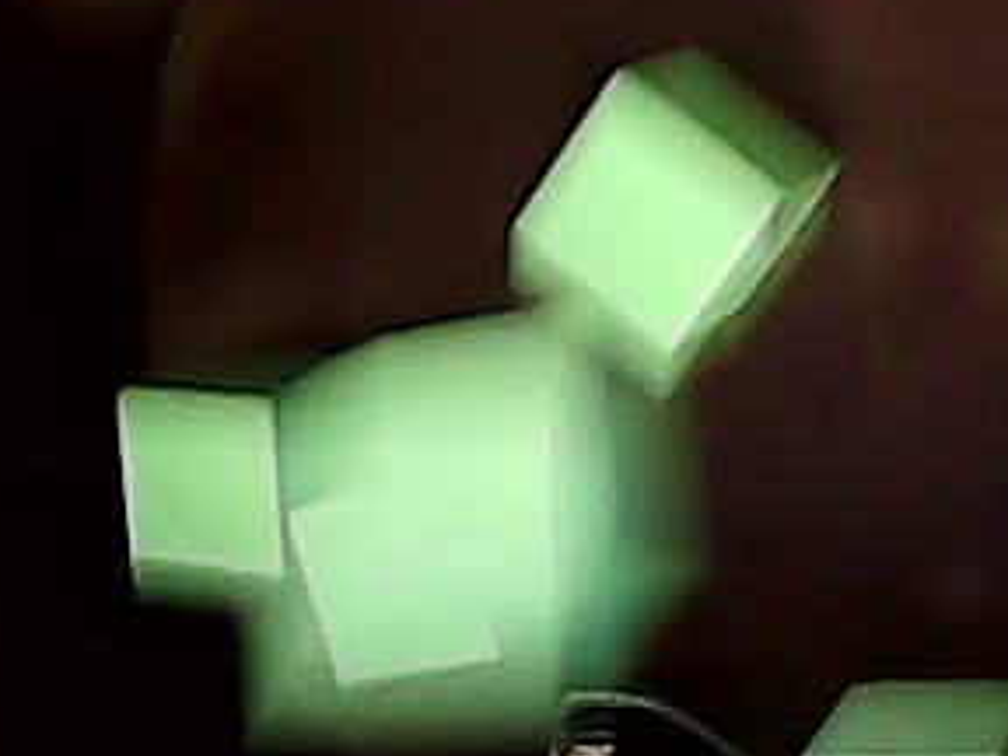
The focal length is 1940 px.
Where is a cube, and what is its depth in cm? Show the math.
Position in the image: (677, 204)
Edges: (591, 328), (755, 96)
Apparent size = sqrt((755 - 591)^2 + (328 - 96)^2) = 284 px
Actual size: about 3.0 cm
Depth = focal length * actual size / apparent size = 1940 * 3.0 / 284 = 20.5 cm
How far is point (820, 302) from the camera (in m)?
0.198
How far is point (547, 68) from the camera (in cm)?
20.8
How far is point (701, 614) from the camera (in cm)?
21.0
